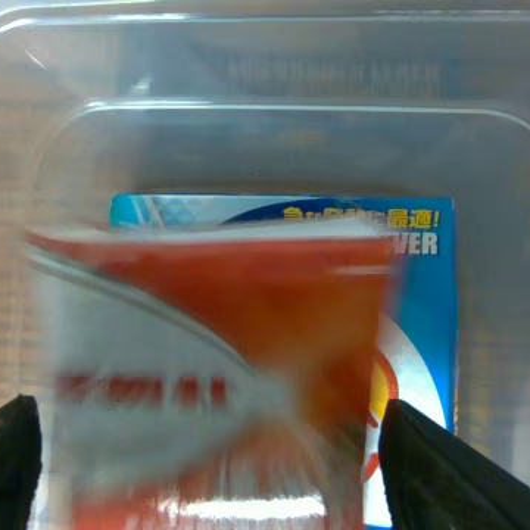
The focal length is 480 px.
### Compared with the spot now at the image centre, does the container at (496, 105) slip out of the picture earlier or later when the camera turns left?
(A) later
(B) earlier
B

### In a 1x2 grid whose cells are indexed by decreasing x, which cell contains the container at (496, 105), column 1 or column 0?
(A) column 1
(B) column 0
B

